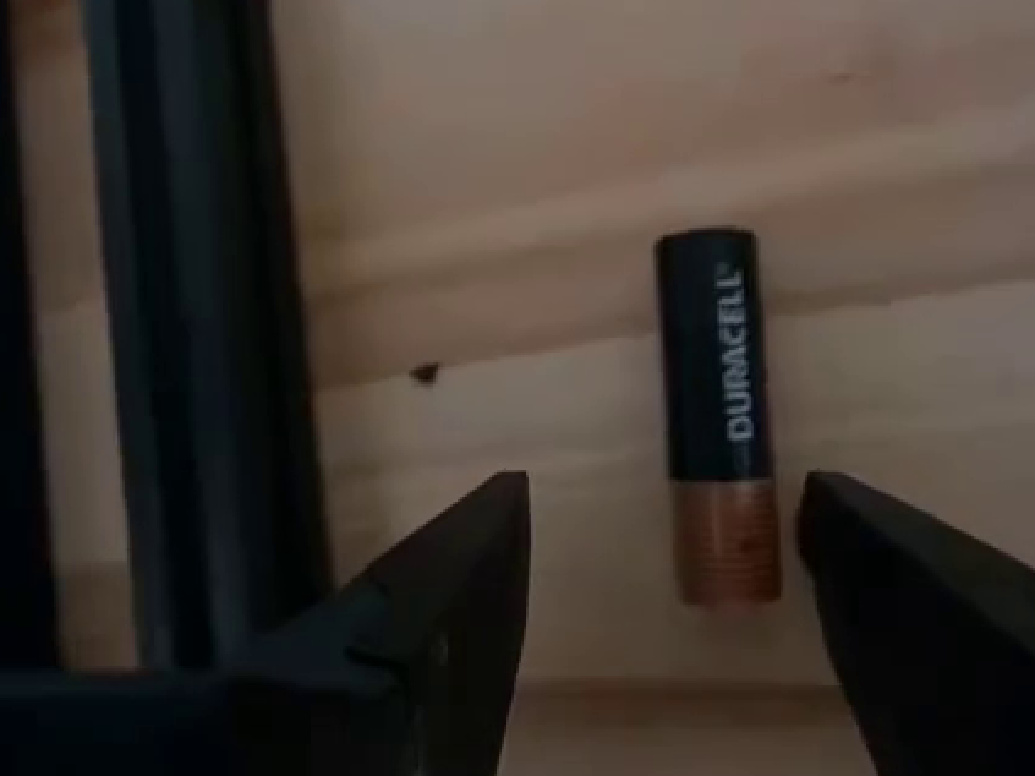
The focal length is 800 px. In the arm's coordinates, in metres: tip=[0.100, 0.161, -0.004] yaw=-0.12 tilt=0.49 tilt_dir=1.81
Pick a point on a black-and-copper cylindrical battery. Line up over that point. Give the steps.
Black-and-copper cylindrical battery: pixel (708, 260)
Where the gripper would land: (663, 507)
Offset right in the image ≈ 0.007 m
Offset up in the image ≈ 0.033 m
Image right, in the arm's axes = (cos(yaw), sin(yaw)) = (cos(-0.12), sin(-0.12)) = (0.993, -0.120)
Image up, in the arm's axes = (-sin(yaw), cos(yaw)) = (0.120, 0.993)
Move = offset right × image right + offset up × image up = 0.007 × (0.993, -0.120) + 0.033 × (0.120, 0.993) = (0.011, 0.032) m
Target = tip + move = (0.100, 0.161) + (0.011, 0.032) = (0.111, 0.193) m
Distance to move = √(0.011² + 0.032²) = 0.034 m
Already lined up (within 0.02 m)? 0.034 ≥ 0.02, so no
